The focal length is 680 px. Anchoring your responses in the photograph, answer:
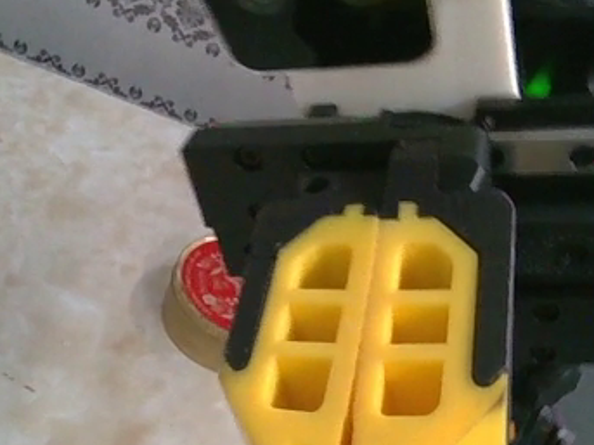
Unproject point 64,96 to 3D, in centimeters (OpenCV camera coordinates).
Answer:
(-20.4, -11.0, 62.0)

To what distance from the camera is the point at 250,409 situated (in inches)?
4.69

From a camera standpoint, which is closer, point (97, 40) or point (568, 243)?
point (568, 243)

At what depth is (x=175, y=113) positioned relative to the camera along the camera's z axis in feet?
2.411

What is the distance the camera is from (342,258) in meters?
0.134

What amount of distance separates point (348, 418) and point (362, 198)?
4.9 centimetres

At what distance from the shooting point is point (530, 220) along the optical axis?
0.156 metres

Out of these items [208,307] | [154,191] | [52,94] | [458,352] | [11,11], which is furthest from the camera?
[11,11]

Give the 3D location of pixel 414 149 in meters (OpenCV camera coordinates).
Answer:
(0.025, -0.015, 0.144)

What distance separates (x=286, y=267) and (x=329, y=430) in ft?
0.113

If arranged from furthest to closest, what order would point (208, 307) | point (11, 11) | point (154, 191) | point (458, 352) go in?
1. point (11, 11)
2. point (154, 191)
3. point (208, 307)
4. point (458, 352)

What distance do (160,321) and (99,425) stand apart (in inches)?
3.65

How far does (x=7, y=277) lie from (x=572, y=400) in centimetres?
46.2

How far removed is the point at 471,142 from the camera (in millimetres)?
143

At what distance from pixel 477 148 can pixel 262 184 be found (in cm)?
5.0

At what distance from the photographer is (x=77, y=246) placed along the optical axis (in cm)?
49.5

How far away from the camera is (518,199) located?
15.9 cm

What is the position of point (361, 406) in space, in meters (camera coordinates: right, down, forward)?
(0.011, 0.031, 0.114)

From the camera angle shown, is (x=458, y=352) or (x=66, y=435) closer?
(x=458, y=352)

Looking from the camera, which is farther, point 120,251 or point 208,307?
point 120,251

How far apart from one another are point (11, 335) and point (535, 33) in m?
0.351

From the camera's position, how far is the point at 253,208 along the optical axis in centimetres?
16.9

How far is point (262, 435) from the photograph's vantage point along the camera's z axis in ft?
0.380
